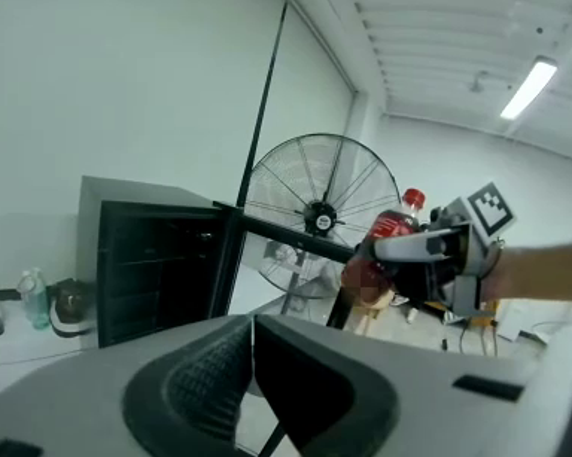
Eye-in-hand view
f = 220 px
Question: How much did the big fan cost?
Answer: Can't tell from the photo

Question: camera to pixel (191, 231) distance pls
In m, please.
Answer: Estimated at 0.671 meters.

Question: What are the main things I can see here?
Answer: Open black cabinet, large fan, red-capped bottle, grippers, ceiling light, clear bottles

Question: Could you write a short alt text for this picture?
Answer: A wrist-camera view of a white room with an open black cabinet, a large fan and another gripper holding a red-capped bottle.

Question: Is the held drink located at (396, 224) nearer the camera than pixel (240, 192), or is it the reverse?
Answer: The held drink located at (396, 224) is the nearer one.

